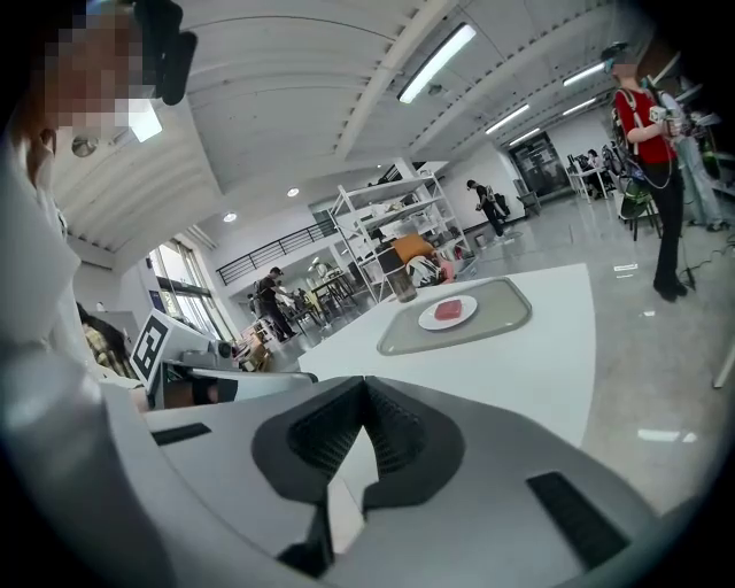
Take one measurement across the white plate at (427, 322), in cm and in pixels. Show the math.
Real span ≈ 16.0 cm
Edges: (418, 322), (477, 303)
Span in pixels = √((477 − 418)² + (322 − 303)²) = 62 px
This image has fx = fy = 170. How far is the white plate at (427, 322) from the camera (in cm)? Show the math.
Distance = focal length × real span / span in pixels = 170 × 16.0 / 62 = 43.9 cm
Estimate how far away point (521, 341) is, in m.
0.222
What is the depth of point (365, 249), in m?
2.542
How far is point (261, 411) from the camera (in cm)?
5.5
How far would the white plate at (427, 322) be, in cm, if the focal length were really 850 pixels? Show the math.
Distance = focal length × real span / span in pixels = 850 × 16.0 / 62 = 219.4 cm
